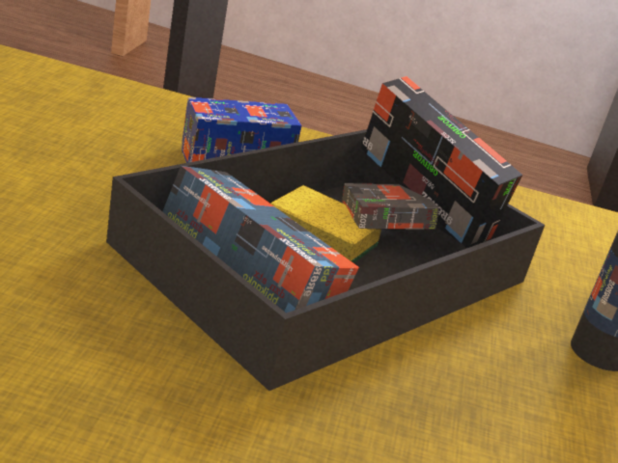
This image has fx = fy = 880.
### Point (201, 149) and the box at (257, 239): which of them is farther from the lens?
Point (201, 149)

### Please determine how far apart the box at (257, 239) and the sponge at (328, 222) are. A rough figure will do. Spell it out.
Seven inches

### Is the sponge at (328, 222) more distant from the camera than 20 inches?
Yes

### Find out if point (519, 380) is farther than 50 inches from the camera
No

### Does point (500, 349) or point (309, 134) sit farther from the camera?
Point (309, 134)

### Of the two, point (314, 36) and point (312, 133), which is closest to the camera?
Point (312, 133)

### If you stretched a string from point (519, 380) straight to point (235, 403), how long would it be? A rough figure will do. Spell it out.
Eleven inches

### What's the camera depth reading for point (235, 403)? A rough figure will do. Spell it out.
Twenty-eight inches

